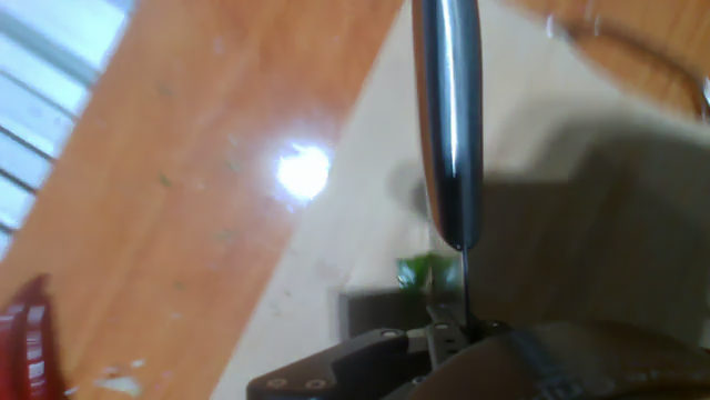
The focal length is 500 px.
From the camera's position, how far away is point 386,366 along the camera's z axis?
129 millimetres

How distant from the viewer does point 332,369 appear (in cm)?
11.5
